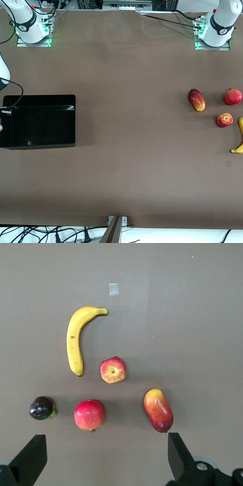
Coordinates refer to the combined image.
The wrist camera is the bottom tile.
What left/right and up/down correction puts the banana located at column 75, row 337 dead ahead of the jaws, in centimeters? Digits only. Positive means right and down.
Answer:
-10.6, -8.9
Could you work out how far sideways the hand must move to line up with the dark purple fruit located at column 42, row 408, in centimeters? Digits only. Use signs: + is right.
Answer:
-19.7
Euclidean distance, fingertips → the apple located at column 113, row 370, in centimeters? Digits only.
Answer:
34.8
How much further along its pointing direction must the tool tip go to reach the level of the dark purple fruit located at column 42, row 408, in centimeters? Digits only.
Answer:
36.8
